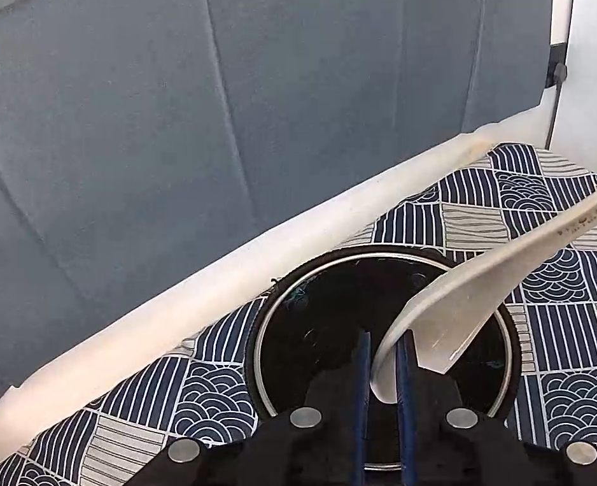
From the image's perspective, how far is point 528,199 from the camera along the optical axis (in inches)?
16.52

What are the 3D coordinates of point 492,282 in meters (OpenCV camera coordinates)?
(0.061, 0.013, 0.113)

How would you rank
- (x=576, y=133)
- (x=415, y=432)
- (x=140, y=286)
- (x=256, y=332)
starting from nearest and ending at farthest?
(x=415, y=432), (x=256, y=332), (x=140, y=286), (x=576, y=133)

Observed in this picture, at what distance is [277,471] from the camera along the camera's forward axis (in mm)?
65

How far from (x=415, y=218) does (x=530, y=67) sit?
39.5 centimetres

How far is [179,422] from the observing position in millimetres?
291

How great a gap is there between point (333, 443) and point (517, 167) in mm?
502

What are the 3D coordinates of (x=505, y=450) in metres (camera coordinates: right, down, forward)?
(0.038, 0.041, 0.061)

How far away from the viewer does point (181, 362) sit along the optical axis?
0.334m

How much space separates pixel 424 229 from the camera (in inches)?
15.88

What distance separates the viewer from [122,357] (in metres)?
0.347

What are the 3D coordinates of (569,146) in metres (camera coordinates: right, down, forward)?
(0.561, -0.210, 0.666)

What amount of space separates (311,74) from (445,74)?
8.19 inches

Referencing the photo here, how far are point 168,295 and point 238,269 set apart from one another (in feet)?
0.263

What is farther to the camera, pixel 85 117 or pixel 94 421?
pixel 94 421

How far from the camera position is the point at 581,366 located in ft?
0.836

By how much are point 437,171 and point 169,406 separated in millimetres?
423

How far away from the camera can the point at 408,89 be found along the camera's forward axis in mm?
430

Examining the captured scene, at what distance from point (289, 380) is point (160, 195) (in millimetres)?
240

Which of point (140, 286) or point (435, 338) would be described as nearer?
point (435, 338)

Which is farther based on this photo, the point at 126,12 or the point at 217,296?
the point at 217,296

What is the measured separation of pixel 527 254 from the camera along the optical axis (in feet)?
0.353

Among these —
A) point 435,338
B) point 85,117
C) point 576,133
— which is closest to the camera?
point 435,338
